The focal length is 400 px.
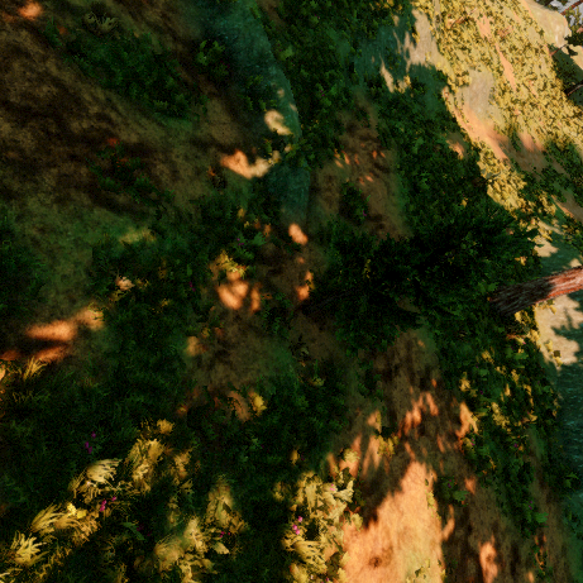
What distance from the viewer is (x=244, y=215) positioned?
6.99 metres

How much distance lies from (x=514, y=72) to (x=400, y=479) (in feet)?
78.7

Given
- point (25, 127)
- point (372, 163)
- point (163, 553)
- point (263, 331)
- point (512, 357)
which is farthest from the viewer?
point (512, 357)

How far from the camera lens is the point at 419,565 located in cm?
777

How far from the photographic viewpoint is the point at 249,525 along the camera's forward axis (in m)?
5.33

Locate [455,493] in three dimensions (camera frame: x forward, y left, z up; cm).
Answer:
(884, -317, -394)

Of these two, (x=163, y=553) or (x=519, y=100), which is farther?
(x=519, y=100)

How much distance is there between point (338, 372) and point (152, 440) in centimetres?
375

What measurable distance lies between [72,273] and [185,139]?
3.09m

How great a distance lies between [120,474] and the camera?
13.9 feet

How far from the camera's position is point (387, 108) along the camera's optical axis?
13.0m

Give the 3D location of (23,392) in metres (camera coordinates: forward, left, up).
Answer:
(3.69, 2.55, -0.95)

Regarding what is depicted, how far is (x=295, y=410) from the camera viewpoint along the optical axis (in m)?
6.62

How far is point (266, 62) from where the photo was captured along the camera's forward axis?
764cm

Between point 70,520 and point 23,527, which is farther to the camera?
point 70,520

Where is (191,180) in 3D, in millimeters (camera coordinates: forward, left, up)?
(6162, 1605, 1784)

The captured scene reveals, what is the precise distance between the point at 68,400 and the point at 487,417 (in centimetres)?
1015

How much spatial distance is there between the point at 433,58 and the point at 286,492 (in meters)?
15.0

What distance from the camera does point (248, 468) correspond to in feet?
18.7

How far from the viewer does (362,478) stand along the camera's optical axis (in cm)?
727

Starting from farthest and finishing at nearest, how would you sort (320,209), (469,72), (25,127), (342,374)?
(469,72)
(320,209)
(342,374)
(25,127)

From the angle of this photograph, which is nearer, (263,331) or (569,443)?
(263,331)

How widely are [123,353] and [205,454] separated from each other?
174cm
